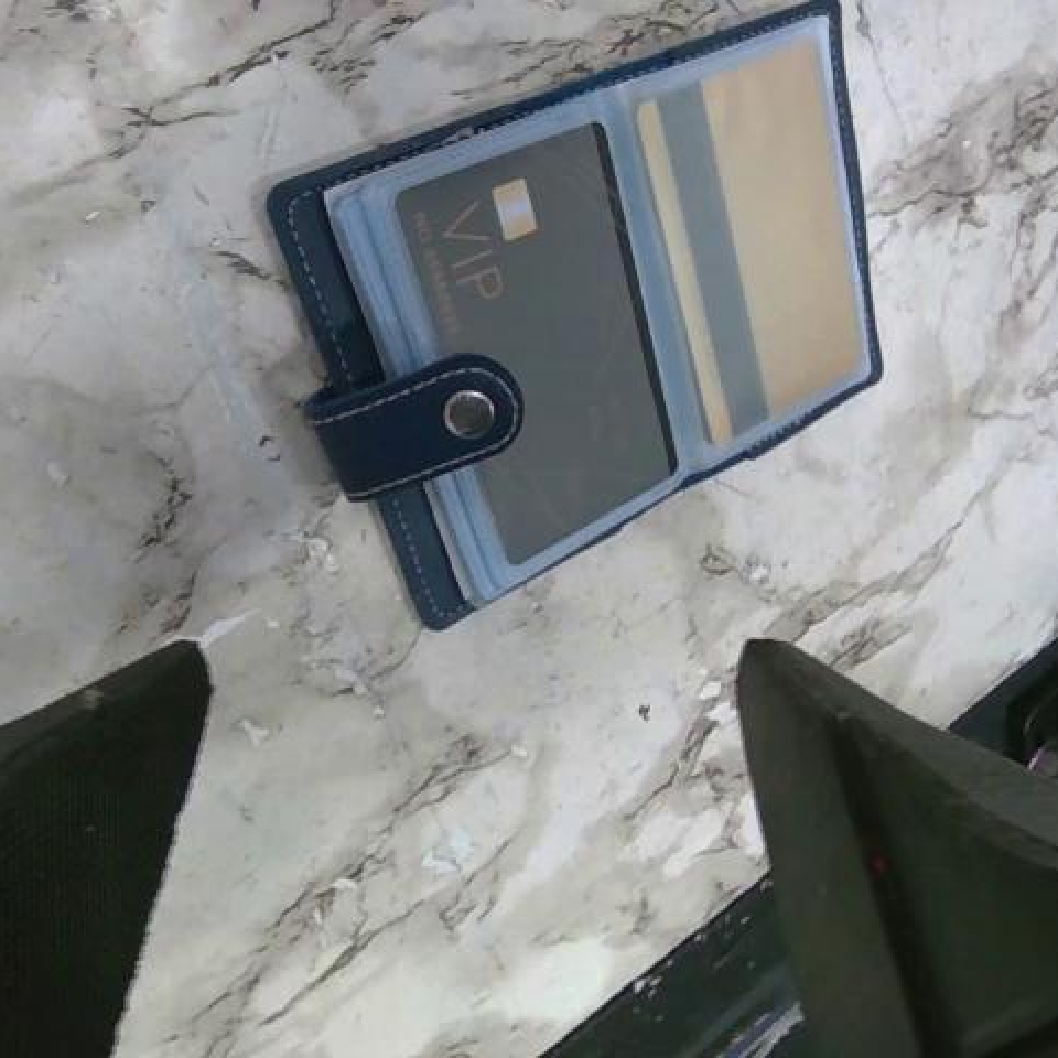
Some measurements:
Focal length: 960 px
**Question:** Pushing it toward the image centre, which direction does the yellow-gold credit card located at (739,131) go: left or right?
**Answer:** Left

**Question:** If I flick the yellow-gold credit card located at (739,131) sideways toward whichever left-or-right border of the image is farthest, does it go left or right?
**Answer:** Left

